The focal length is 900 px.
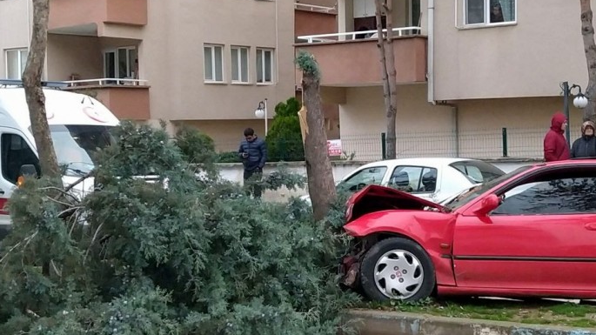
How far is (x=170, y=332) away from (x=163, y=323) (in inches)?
3.9

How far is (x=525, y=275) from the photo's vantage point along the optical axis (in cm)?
790

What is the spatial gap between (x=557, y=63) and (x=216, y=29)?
13.7m

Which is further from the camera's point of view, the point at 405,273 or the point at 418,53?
the point at 418,53

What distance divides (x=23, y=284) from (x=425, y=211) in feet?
11.8

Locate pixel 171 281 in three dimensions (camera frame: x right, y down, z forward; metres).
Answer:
(-1.06, 0.96, 7.64)

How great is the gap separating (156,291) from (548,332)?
3.13m

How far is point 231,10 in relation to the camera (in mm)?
31280

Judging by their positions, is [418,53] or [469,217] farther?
[418,53]

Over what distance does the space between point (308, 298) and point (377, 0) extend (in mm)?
15764

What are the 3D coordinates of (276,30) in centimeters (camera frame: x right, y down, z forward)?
(-79, -503, 3278)

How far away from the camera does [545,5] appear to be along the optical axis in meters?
20.4

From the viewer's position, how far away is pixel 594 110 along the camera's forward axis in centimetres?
1747

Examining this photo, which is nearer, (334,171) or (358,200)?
(358,200)

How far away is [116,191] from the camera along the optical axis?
7.45 meters

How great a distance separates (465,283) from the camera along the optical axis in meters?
8.08

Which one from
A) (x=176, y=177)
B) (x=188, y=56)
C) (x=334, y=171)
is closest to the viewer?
(x=176, y=177)

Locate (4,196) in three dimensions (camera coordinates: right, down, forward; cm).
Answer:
(-411, 40, 1274)

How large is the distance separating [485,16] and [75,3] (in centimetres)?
1317

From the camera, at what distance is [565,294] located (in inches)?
310

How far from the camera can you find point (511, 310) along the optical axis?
791 cm

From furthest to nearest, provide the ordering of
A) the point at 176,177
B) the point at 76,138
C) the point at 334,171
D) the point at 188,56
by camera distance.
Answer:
the point at 188,56 > the point at 334,171 > the point at 76,138 > the point at 176,177

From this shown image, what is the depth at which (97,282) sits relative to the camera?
7622mm
